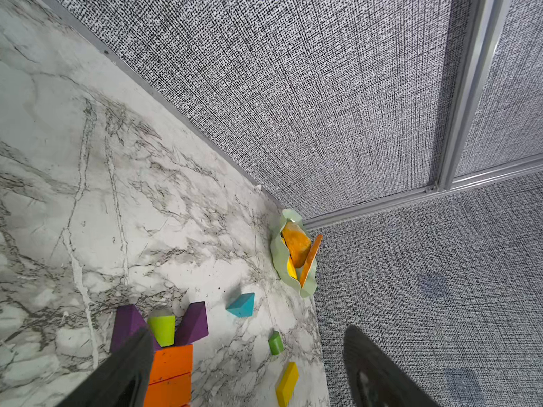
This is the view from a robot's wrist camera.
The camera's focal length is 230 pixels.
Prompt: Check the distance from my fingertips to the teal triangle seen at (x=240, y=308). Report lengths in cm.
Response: Approx. 30.5 centimetres.

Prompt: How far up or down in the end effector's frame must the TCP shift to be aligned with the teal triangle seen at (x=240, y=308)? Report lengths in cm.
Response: 22.5 centimetres down.

